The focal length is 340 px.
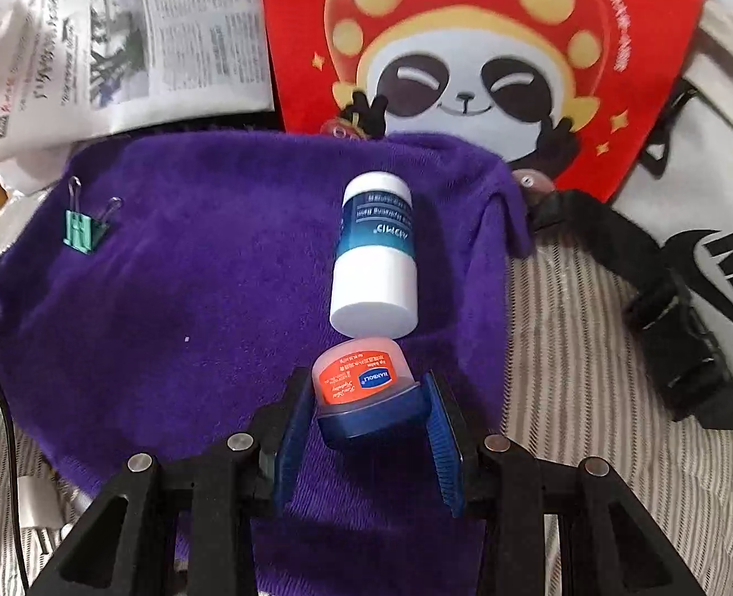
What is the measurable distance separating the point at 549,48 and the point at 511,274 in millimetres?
125

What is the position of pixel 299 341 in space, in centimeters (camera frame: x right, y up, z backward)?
(-3.0, -2.0, -15.3)

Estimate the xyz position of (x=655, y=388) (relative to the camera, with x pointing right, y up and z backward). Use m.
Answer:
(0.165, -0.053, -0.139)

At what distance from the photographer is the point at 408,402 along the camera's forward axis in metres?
0.103

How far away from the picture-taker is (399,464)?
125mm

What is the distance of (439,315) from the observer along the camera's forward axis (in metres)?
0.159

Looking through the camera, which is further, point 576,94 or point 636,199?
point 636,199

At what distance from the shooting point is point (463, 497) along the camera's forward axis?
63mm

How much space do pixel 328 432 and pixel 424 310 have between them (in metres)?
0.079

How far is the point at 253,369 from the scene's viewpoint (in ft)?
0.481

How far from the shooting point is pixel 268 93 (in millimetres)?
183

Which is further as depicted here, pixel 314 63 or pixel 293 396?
pixel 314 63

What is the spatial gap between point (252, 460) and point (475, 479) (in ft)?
0.170

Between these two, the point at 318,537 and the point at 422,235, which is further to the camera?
the point at 422,235

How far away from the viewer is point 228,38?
0.151 m

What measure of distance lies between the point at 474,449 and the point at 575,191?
174mm

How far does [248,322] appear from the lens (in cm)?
15.8

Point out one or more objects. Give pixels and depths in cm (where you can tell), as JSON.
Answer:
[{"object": "red panda bag", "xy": [473, 52], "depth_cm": 12.9}, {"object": "small orange lip balm jar", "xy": [359, 377], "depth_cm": 10.9}, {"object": "newspaper", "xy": [129, 24]}, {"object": "purple towel", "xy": [207, 269], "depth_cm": 17.5}]
